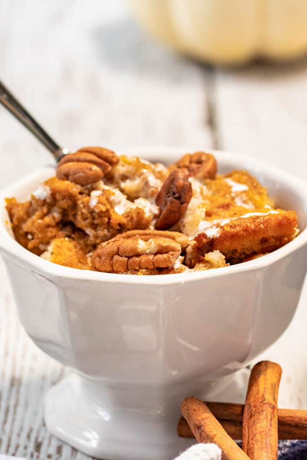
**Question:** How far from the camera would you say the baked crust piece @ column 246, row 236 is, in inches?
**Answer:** 12.8 inches.

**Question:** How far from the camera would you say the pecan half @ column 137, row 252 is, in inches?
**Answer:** 12.6 inches.

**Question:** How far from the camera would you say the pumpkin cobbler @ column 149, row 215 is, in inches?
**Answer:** 13.4 inches.

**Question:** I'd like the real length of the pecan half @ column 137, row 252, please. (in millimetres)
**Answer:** 30 millimetres.

